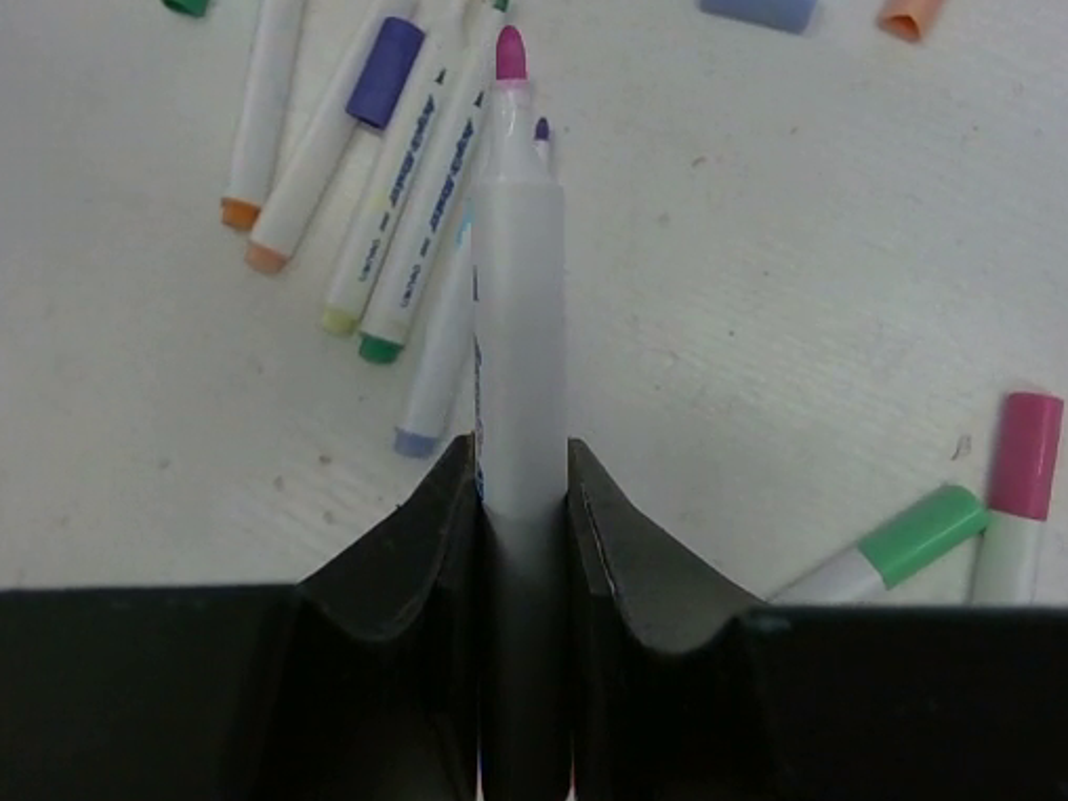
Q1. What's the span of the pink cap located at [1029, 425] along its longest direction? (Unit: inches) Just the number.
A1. 1.2

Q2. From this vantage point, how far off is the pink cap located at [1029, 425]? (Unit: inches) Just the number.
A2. 7.9

